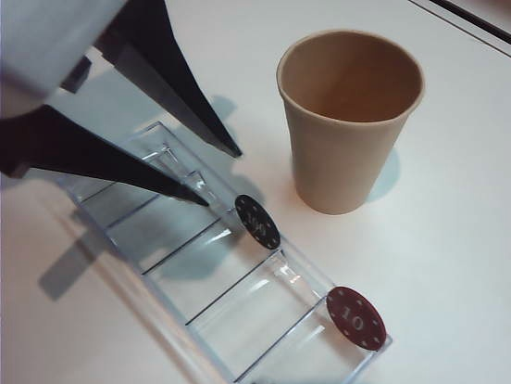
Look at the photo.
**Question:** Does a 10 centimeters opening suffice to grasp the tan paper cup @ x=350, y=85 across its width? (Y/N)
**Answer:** Y

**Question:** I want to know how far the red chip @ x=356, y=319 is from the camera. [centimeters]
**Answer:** 22.0 centimeters

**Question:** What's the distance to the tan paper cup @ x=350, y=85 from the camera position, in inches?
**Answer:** 10.3 inches

